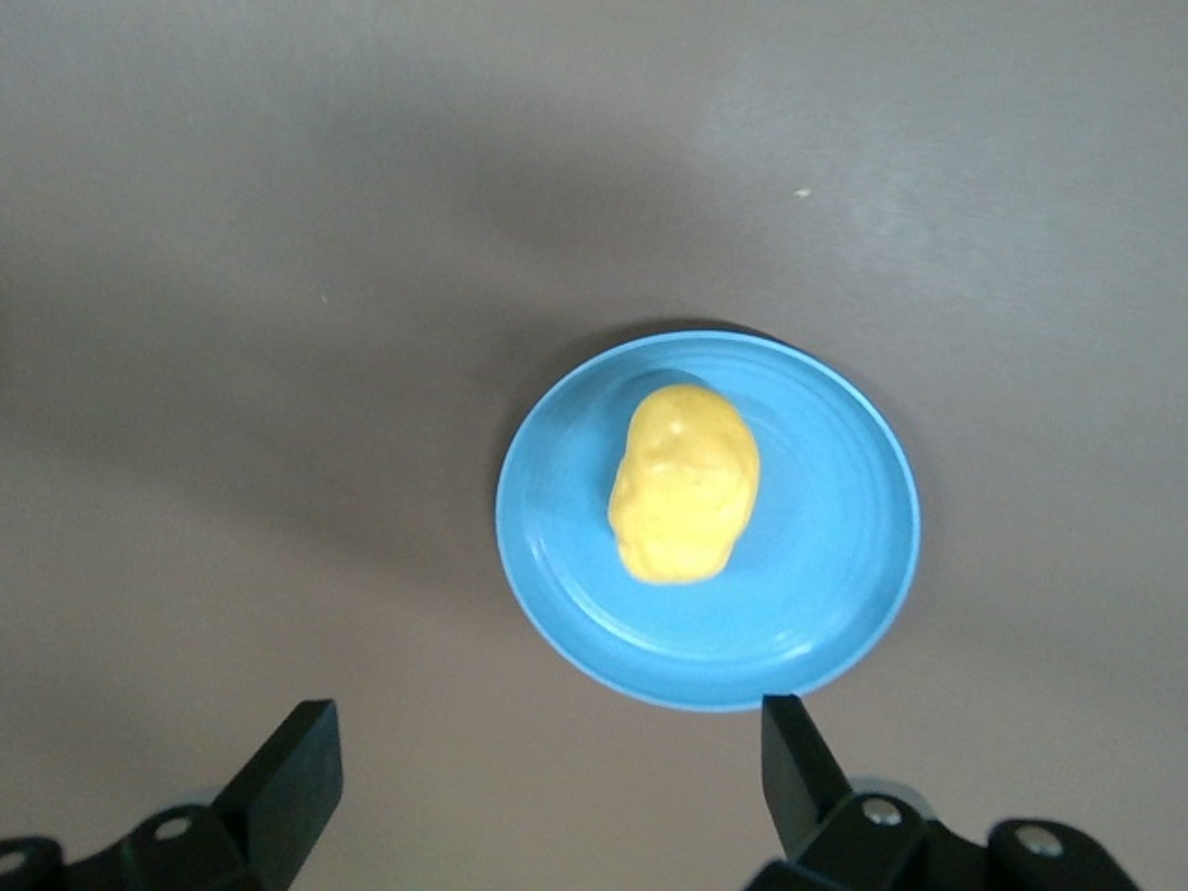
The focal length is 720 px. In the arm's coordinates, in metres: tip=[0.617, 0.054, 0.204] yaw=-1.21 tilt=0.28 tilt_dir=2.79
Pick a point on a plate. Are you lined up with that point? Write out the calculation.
Plate: at (810, 589)
Spot straight below the gripper: (634, 478)
Offset right in the image ≈ 0.083 m
Offset up in the image ≈ -0.073 m
Image right, in the arm's axes = (cos(yaw), sin(yaw)) = (cos(-1.21), sin(-1.21)) = (0.353, -0.936)
Image up, in the arm's axes = (-sin(yaw), cos(yaw)) = (0.936, 0.353)
Move = offset right · image right + offset up · image up = 0.083 · (0.353, -0.936) + (-0.073) · (0.936, 0.353) = (-0.039, -0.103) m
Target = tip + move = (0.617, 0.054) + (-0.039, -0.103) = (0.578, -0.049) m
Distance to move = √((-0.039)² + (-0.103)²) = 0.110 m
Lined up (within 0.02 m)? 0.110 ≥ 0.02, so no
